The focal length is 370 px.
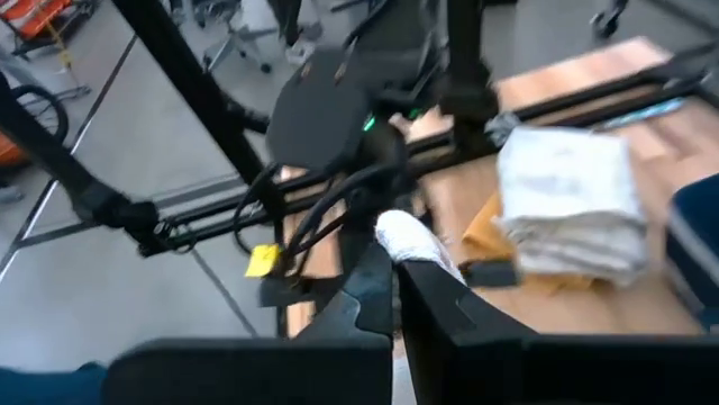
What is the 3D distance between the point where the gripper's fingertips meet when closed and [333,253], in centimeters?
47.7

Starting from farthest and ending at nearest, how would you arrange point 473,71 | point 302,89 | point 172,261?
1. point 172,261
2. point 473,71
3. point 302,89

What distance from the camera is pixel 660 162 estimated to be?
1.762ft

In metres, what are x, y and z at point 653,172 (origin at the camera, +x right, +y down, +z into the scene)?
(0.437, -0.042, 0.531)

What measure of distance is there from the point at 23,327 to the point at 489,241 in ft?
6.693

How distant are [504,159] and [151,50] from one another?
0.490 m

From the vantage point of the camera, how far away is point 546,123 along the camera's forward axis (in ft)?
2.090

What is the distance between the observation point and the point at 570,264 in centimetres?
45.9

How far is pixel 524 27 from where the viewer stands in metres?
2.062

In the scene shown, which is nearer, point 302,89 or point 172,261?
point 302,89

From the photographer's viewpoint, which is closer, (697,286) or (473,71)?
(697,286)

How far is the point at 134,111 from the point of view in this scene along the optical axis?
2528 millimetres

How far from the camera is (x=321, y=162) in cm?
20.7

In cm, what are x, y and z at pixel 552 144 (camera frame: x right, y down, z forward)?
(29.0, -8.4, 53.7)

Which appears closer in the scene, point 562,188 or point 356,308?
point 356,308

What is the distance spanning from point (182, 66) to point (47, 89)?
3.136 metres

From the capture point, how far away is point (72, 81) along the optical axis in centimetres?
301.1

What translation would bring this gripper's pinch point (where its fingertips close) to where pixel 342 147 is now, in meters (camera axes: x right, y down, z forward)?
(-0.019, -0.048, 0.096)

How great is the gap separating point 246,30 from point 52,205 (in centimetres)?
169.0

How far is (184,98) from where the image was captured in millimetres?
460

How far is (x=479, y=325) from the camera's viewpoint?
6.1 cm

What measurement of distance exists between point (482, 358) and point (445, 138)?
2.103ft

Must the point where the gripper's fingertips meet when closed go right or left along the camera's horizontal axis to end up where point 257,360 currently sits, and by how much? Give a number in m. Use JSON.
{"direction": "left", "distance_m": 0.020}

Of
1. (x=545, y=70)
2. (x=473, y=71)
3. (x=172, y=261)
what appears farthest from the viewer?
(x=172, y=261)

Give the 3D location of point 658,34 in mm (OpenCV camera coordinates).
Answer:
(1488, -819, 1773)

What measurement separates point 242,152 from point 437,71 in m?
0.347

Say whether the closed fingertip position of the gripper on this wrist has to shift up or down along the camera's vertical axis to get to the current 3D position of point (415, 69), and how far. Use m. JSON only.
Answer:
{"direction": "up", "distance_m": 0.116}
